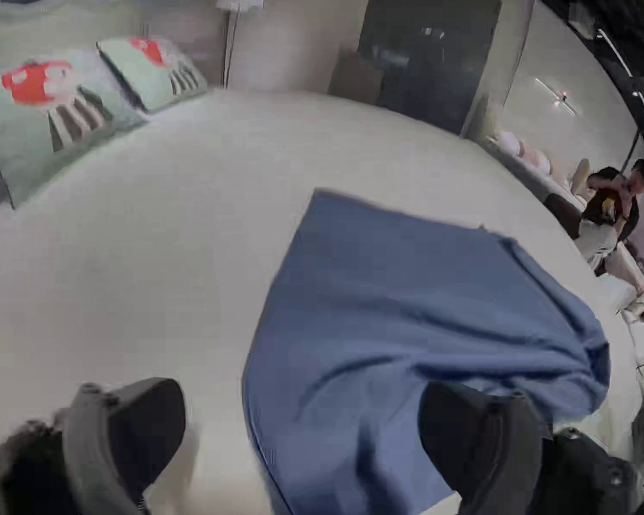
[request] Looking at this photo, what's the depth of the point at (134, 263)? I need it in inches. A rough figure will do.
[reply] 8 in
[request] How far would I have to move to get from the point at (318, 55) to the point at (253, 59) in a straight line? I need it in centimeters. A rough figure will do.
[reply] 67 cm
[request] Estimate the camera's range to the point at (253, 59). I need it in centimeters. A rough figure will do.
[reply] 195 cm
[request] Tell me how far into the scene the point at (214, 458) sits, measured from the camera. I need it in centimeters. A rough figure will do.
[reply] 10 cm
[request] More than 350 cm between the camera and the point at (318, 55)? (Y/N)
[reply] N
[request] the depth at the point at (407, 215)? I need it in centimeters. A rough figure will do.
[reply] 34 cm
